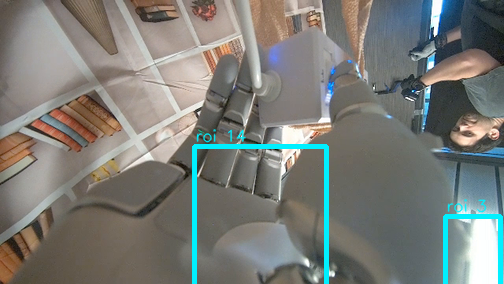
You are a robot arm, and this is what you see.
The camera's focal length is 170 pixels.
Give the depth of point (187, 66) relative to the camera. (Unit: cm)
58.5cm.
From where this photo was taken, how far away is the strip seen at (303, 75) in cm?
10.4cm.
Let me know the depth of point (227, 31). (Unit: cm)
66.4cm.
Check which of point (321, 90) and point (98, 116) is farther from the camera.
Point (98, 116).
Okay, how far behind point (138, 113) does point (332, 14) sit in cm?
116.9cm.
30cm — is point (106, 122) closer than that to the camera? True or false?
False.
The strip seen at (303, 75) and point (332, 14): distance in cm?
206.3cm.
